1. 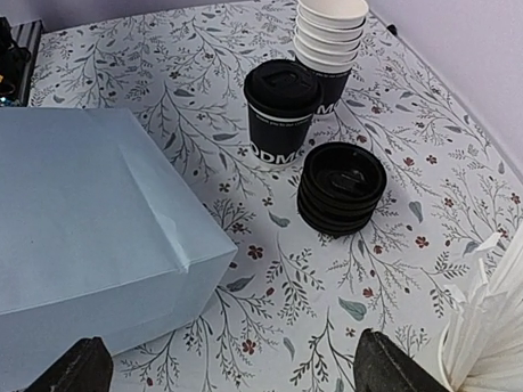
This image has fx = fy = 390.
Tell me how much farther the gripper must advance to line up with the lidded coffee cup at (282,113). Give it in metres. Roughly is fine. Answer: 0.32 m
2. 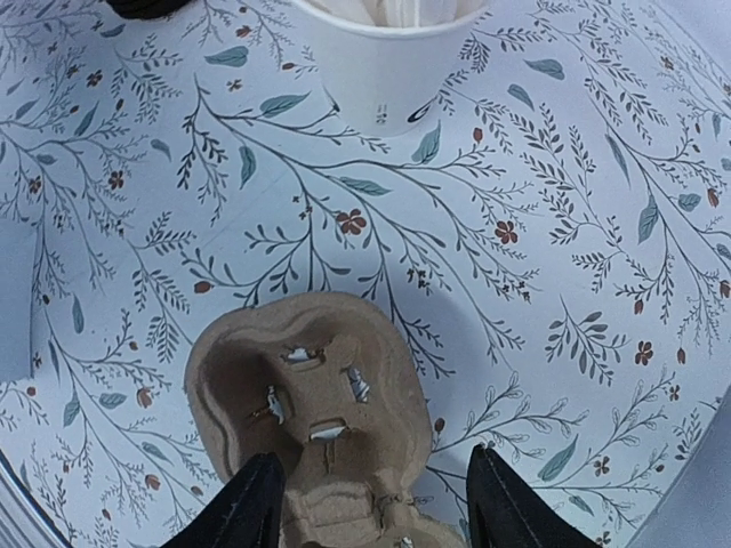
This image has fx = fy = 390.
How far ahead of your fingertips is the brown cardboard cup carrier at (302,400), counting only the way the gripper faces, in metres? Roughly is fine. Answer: 0.09 m
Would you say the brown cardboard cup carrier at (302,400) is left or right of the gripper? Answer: Left
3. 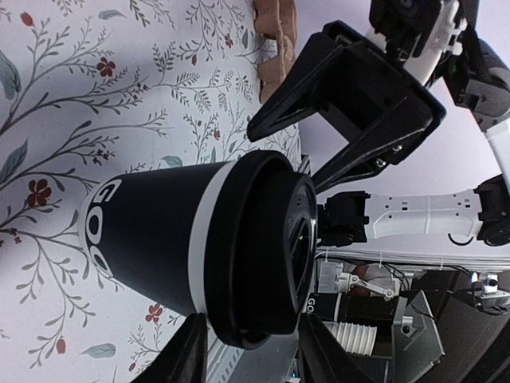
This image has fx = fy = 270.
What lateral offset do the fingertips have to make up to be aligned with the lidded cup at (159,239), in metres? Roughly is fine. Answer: Left: 0.03 m
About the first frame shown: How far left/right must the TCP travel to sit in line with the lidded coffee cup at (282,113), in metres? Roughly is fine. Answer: Right: 0.06 m
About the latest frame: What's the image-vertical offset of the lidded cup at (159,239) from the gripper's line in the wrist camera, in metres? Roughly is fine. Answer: Up: 0.03 m
